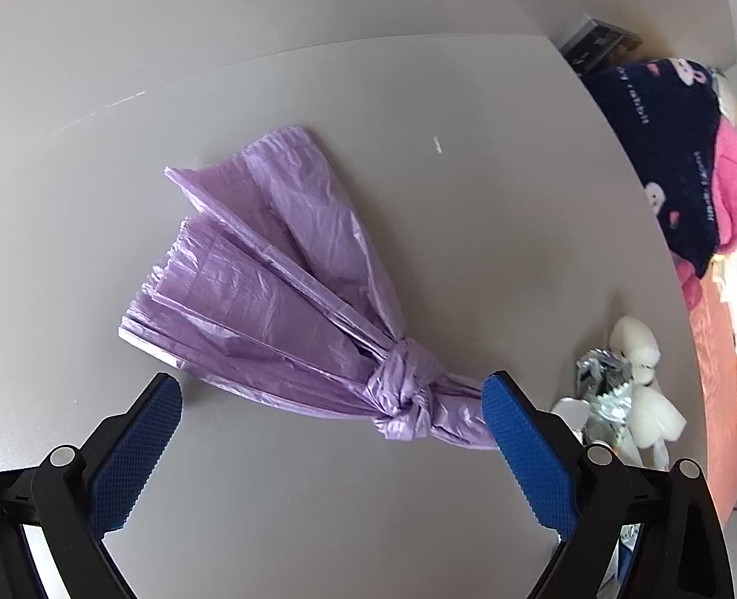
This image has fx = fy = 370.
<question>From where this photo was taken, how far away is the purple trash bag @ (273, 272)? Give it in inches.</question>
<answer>About 4.4 in.</answer>
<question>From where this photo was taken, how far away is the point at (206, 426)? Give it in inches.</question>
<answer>About 4.3 in.</answer>
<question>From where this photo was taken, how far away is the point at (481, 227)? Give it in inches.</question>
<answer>About 6.3 in.</answer>
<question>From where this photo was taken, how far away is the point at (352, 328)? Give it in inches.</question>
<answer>About 4.6 in.</answer>
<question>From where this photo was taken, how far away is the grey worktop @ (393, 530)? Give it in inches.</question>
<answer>About 4.9 in.</answer>
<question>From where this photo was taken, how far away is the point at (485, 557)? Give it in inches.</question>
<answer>About 5.4 in.</answer>
